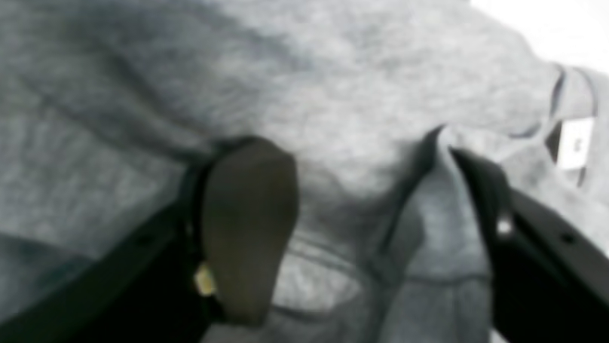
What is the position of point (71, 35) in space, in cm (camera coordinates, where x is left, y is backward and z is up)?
(4.5, -8.8, 2.6)

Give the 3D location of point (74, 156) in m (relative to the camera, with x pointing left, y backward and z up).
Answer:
(0.048, -0.094, 0.003)

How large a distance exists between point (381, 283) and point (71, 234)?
0.07 m

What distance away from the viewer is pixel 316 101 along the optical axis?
0.319 ft

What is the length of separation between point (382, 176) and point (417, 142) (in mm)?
12

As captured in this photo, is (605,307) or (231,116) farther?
(231,116)

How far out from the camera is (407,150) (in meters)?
0.10

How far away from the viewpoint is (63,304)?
6.7cm

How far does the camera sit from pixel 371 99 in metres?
0.10

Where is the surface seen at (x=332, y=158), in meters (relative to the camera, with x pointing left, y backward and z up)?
(-0.007, -0.101, 0.003)

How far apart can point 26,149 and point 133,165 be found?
0.02 meters

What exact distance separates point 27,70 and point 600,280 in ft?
0.36

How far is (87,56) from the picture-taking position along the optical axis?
0.09m

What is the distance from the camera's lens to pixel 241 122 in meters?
0.10

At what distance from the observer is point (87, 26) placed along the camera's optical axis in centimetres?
8.8

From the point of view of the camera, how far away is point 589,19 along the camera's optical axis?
119 millimetres

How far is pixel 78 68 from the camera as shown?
0.09 m

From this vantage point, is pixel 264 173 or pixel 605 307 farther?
pixel 264 173

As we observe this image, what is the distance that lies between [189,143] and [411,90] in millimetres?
54
